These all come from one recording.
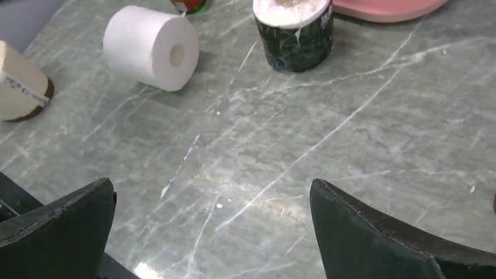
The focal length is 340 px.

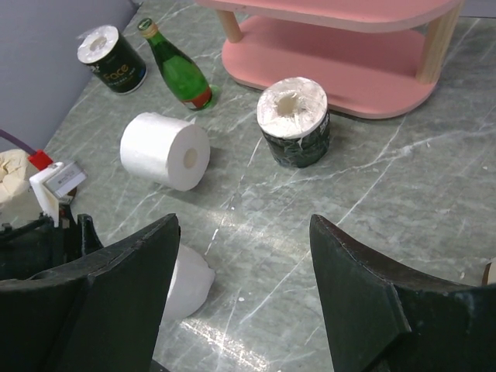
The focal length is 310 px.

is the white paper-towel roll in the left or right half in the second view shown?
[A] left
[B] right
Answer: A
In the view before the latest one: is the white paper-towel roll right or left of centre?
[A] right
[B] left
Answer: B
